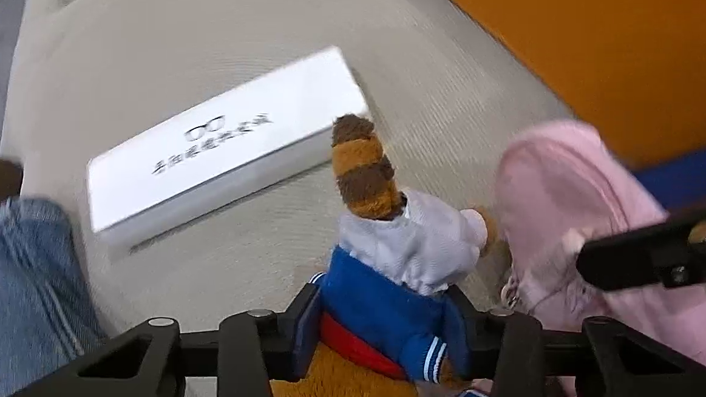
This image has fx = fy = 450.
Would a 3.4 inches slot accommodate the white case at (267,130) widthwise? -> Yes.
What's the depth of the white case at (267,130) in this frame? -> ~7.6 inches.
